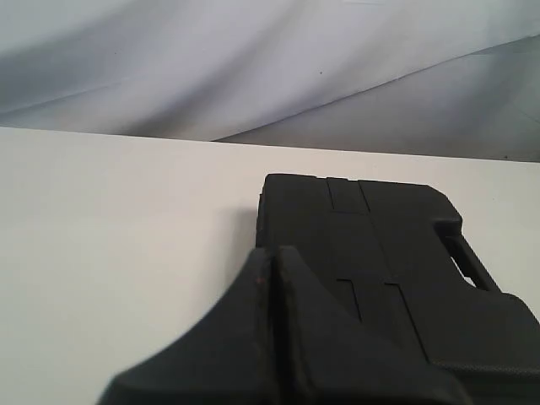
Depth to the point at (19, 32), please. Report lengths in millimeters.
Approximately 837 mm.
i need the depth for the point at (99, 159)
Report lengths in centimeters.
Approximately 62.0 cm.
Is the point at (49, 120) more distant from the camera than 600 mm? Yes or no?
Yes.
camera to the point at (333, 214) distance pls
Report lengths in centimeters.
Approximately 41.4 cm.
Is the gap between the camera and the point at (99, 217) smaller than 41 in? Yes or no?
Yes.
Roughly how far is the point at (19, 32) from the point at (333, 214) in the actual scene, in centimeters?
Approximately 77.8 cm.
